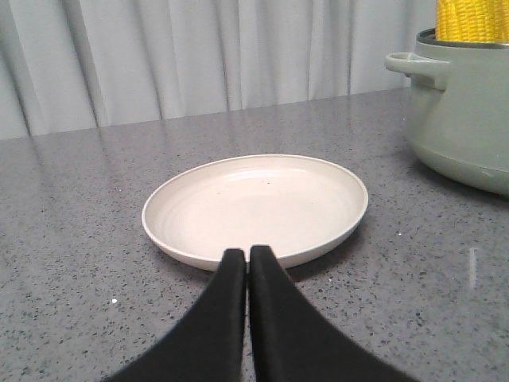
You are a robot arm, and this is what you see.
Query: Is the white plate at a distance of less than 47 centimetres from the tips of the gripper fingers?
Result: yes
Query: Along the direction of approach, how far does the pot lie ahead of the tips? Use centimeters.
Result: approx. 22.7 centimetres
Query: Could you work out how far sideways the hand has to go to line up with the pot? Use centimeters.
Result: right 18.6 centimetres
